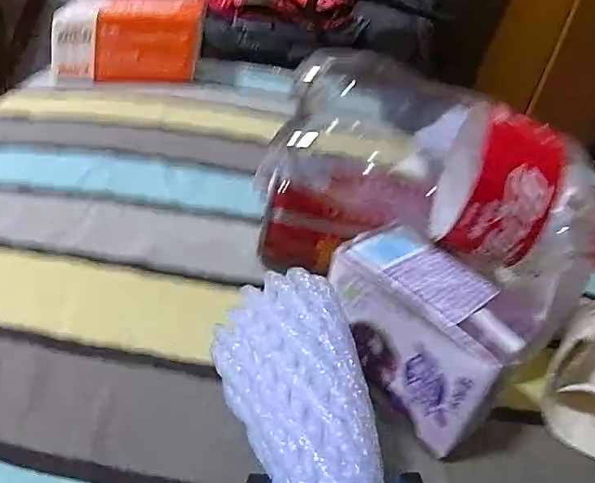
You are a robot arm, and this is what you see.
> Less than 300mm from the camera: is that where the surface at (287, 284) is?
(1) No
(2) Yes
(2) Yes
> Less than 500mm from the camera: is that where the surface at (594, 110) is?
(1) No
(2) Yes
(1) No
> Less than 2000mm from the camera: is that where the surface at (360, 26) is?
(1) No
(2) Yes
(2) Yes
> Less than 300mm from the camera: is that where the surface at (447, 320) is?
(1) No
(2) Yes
(2) Yes
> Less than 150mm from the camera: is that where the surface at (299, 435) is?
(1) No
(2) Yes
(2) Yes
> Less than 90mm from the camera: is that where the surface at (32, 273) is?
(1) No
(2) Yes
(1) No
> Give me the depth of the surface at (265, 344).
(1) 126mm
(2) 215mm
(1) 126mm
